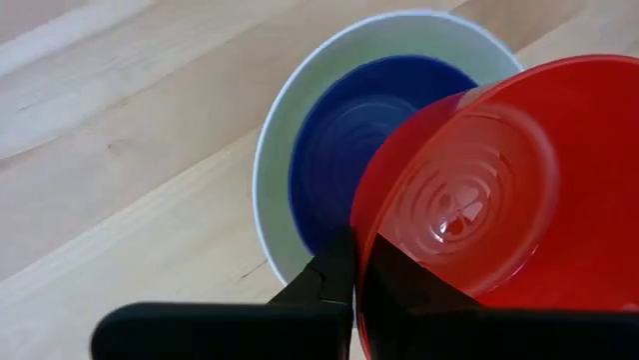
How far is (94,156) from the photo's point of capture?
17.1 centimetres

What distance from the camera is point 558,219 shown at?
0.138 m

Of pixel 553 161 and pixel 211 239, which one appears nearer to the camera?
pixel 553 161

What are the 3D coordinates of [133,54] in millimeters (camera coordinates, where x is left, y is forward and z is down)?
(99, 167, -67)

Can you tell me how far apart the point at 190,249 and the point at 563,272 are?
0.190 m

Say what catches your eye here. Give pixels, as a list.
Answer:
- dark blue bowl [343,164]
- white bowl [275,159]

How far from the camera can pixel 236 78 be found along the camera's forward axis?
0.182m

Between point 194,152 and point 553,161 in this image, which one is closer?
point 553,161

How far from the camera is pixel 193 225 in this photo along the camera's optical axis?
191mm

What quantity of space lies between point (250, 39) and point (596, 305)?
0.204 meters

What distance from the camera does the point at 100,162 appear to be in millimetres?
172

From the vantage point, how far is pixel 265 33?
182 mm

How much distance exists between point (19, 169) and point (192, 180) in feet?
0.272

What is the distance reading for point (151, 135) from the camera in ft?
0.577

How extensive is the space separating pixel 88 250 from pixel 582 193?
24.5 cm

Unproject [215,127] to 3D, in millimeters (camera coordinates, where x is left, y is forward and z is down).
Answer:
(61, 184, -32)

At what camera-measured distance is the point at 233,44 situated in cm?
17.8

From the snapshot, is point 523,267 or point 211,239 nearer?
point 523,267
